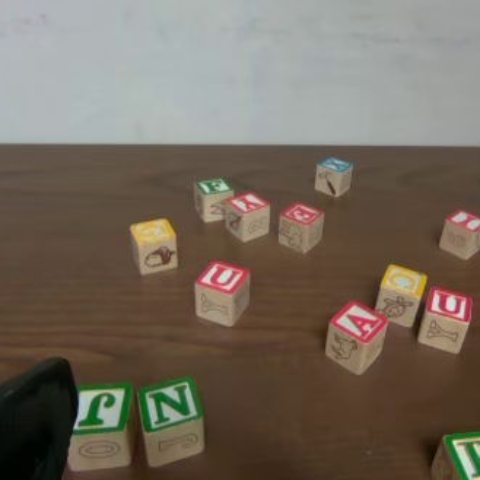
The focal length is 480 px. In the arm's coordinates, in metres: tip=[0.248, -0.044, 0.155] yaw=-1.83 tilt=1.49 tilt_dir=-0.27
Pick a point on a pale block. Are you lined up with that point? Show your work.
Pale block: at (171, 404)
Spot straight below the gripper: below the picture
Error right in the picture ≈ -0.055 m
Error up in the picture ≈ 0.096 m
Picture right, in the arm's axes = (cos(yaw), sin(yaw)) = (cos(-1.83), sin(-1.83)) = (-0.256, -0.967)
Picture up, in the arm's axes = (-sin(yaw), cos(yaw)) = (0.967, -0.256)
Move = error right * picture right + error up * picture up = -0.055 * (-0.256, -0.967) + 0.096 * (0.967, -0.256) = (0.107, 0.029) m
New position = tip + move = (0.248, -0.044) + (0.107, 0.029) = (0.355, -0.015) m
Length of the move = sqrt(0.107^2 + 0.029^2) = 0.111 m
Lined up (within 0.02 m)? 0.111 >= 0.02, so no
